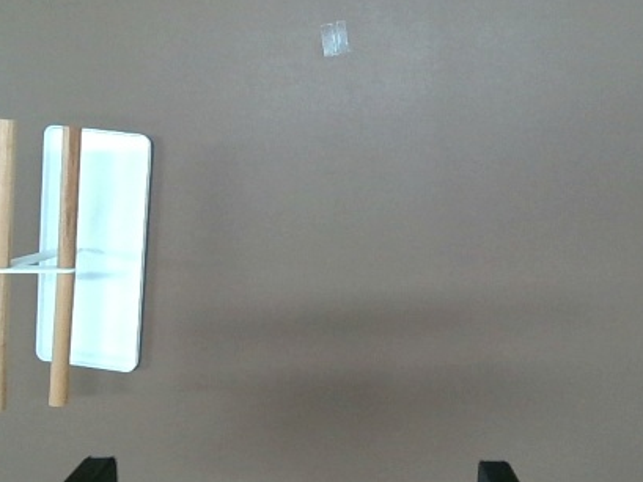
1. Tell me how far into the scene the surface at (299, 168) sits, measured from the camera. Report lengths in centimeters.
58.8 centimeters
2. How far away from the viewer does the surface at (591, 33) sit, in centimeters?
54.7 centimeters
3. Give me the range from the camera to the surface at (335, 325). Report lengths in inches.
23.7 inches
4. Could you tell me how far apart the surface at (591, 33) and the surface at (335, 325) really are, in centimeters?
36.3 centimeters
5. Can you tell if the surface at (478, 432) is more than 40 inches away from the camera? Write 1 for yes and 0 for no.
0
